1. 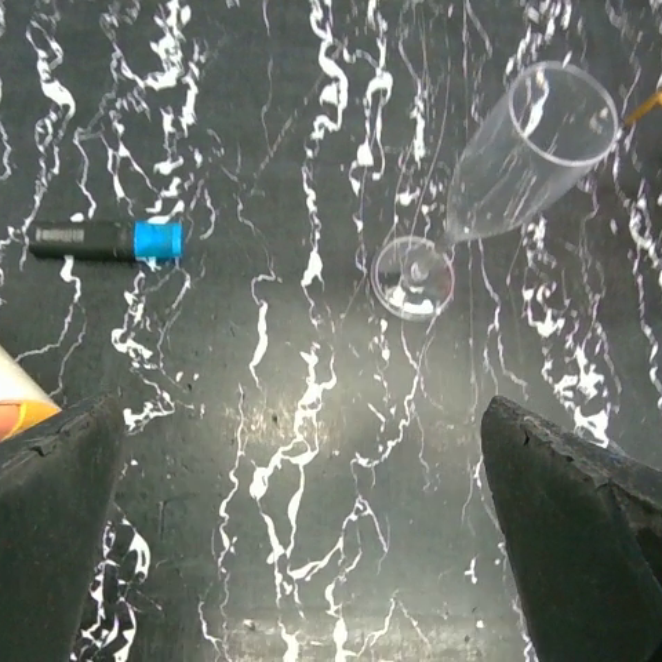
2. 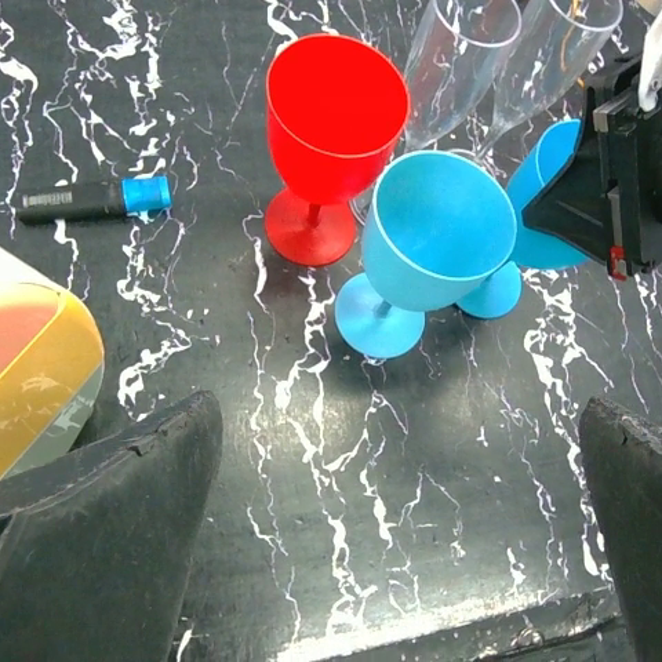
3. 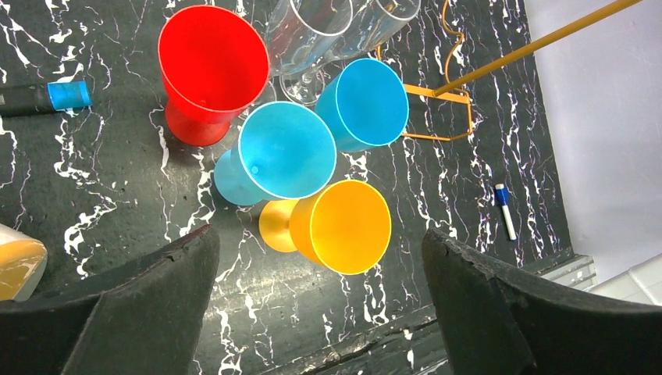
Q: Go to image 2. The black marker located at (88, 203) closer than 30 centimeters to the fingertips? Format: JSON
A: {"estimate": false}
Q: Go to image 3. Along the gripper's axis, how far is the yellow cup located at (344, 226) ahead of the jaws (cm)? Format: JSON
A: {"estimate_cm": 11.4}
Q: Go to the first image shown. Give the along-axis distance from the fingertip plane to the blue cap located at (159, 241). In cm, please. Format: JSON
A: {"estimate_cm": 24.0}
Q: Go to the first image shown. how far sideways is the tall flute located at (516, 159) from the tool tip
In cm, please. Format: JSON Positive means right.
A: {"right_cm": 9.5}
